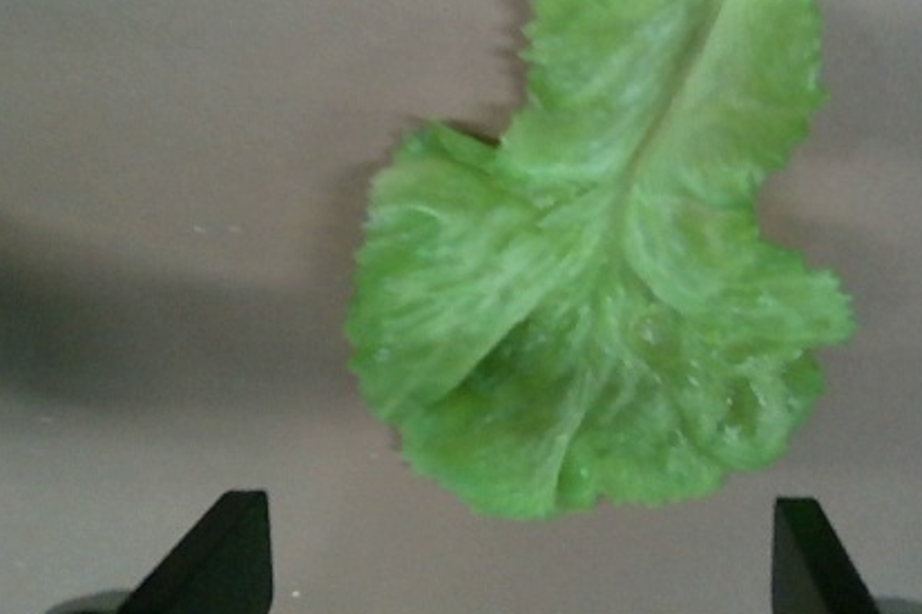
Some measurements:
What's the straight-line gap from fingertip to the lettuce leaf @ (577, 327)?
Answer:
~0.053 meters
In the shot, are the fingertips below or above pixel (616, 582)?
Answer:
above
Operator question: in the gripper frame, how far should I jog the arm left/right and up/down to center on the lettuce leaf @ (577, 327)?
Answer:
right by 0.009 meters; up by 0.025 meters
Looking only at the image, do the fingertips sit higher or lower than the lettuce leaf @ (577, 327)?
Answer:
lower
